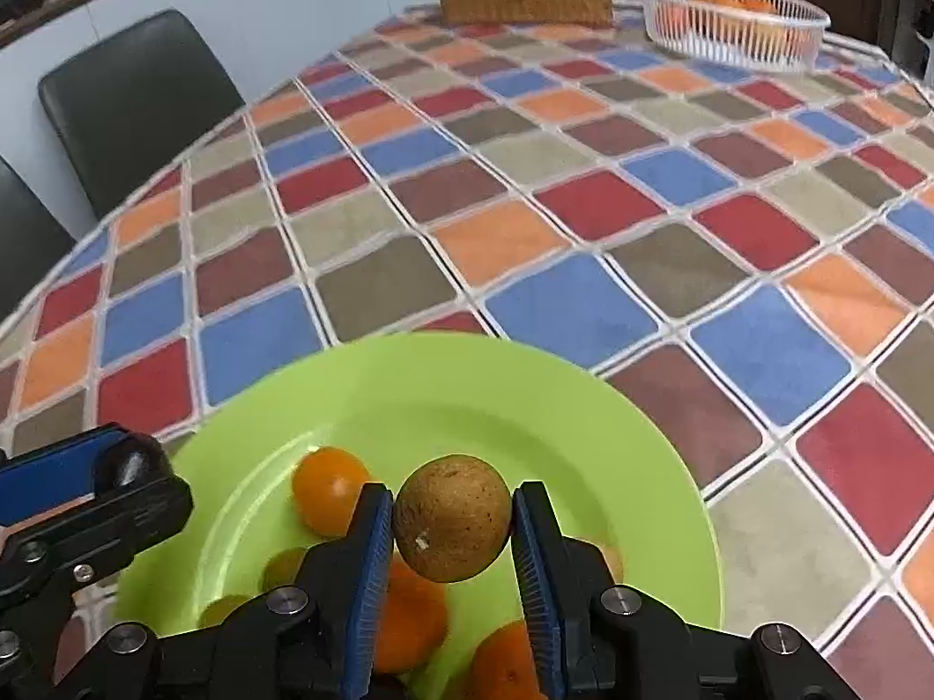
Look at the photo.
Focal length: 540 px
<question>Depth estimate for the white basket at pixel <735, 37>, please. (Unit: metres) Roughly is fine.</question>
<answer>0.50 metres</answer>
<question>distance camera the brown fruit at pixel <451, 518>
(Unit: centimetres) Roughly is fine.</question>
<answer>11 centimetres</answer>
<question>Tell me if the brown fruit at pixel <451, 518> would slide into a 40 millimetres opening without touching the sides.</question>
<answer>yep</answer>
